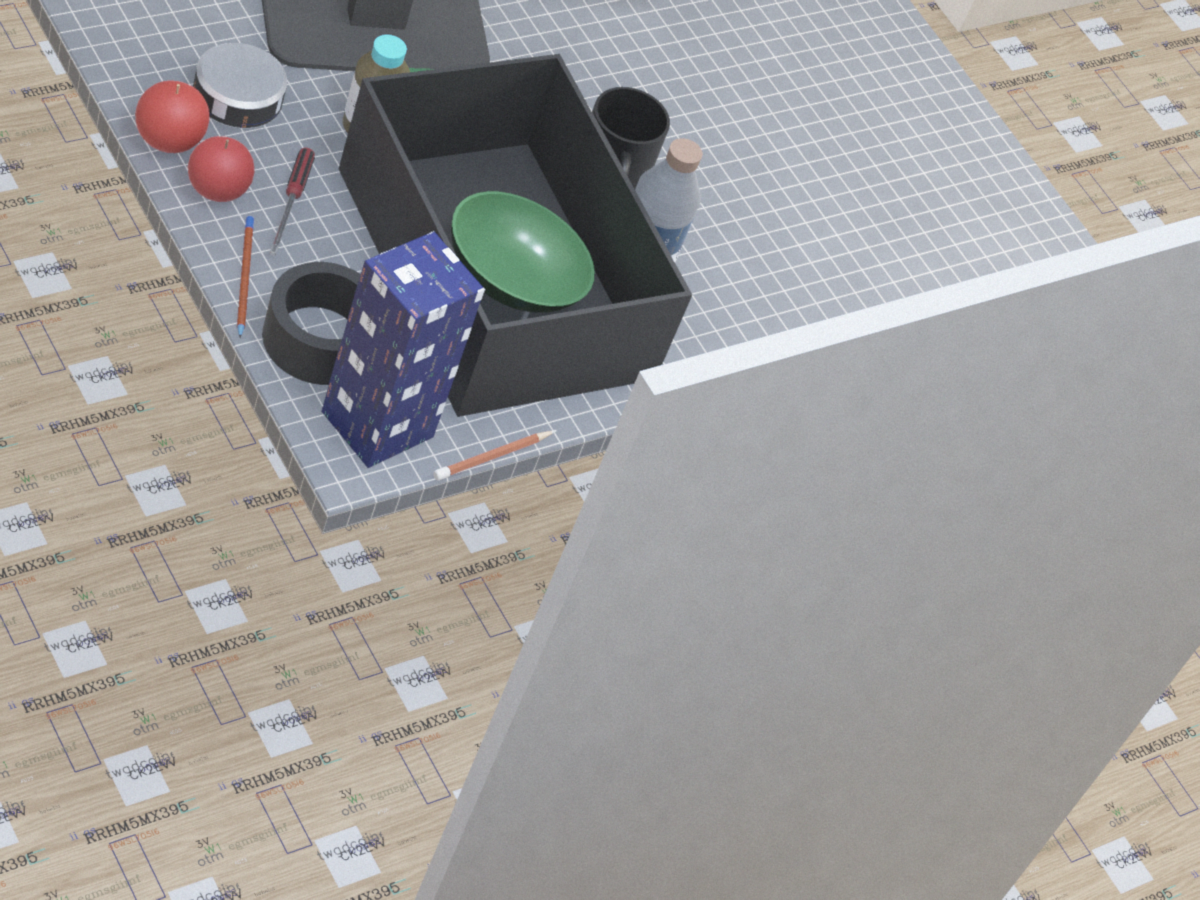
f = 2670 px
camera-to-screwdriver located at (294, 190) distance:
2.4 m
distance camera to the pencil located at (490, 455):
2.3 m
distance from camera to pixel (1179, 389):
2.2 m
